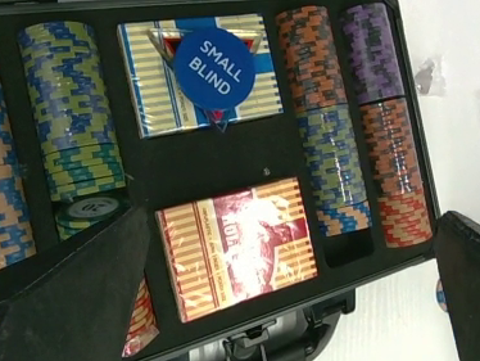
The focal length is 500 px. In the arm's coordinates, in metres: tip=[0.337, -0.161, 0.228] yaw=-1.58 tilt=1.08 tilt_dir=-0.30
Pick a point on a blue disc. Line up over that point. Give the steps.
Blue disc: pixel (214, 63)
Spot straight below the gripper: (165, 228)
Gap right in the picture: about 0.021 m
Gap up in the picture: about 0.093 m
Picture right, in the arm's axes = (cos(yaw), sin(yaw)) = (cos(-1.58), sin(-1.58)) = (-0.009, -1.000)
Picture up, in the arm's axes = (-sin(yaw), cos(yaw)) = (1.000, -0.009)
Move = gap right * picture right + gap up * picture up = 0.021 * (-0.009, -1.000) + 0.093 * (1.000, -0.009) = (0.093, -0.022) m
Goal = tip + move = (0.337, -0.161) + (0.093, -0.022) = (0.430, -0.183) m
Length of the move = sqrt(0.093^2 + (-0.022)^2) = 0.096 m
Lined up before moving (within 0.02 m)? 0.096 >= 0.02, so no
